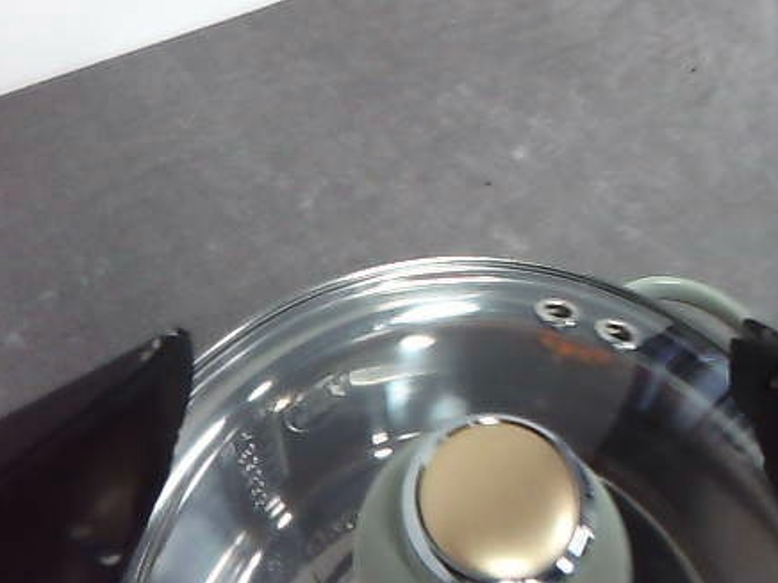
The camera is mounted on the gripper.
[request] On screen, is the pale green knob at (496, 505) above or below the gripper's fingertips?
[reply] Below
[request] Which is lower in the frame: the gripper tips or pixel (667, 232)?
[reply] The gripper tips
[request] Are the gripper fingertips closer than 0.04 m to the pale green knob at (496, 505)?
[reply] No
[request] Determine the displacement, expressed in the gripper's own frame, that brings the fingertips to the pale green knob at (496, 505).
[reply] 0.008 m to the right, then 0.071 m down, then 0.044 m forward
